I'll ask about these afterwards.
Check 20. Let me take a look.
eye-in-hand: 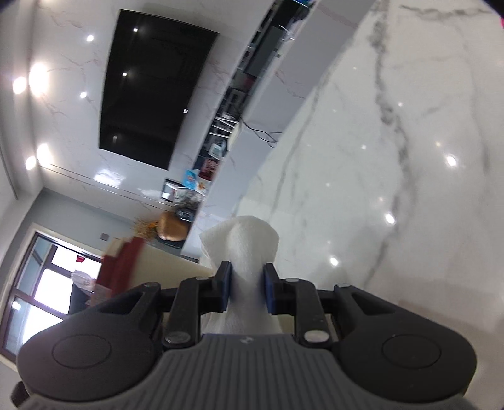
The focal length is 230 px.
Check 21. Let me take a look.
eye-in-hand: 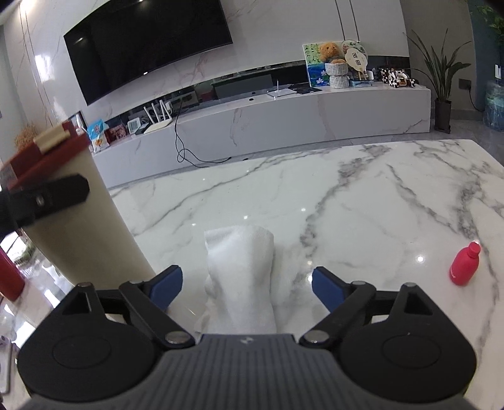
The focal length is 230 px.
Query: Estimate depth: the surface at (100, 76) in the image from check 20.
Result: About 1.4 m.
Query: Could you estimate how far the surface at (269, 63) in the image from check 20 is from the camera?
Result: About 1.3 m.
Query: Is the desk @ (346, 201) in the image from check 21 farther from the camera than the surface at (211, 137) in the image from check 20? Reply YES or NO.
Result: NO.
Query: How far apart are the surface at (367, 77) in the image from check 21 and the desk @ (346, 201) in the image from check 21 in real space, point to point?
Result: About 1.4 m.
